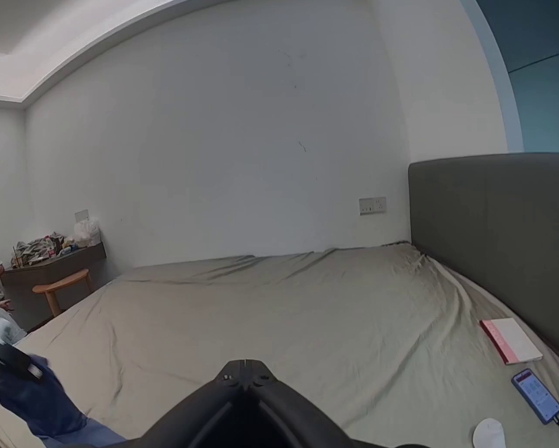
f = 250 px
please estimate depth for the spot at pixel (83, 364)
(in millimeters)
519 millimeters
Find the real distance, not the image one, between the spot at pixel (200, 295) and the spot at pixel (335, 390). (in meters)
0.764 meters
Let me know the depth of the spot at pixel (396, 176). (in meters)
1.451 meters
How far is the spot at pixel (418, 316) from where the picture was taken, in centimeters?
68.3 centimeters
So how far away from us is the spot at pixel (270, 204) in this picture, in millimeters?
1521 millimeters
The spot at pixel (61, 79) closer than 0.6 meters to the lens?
No
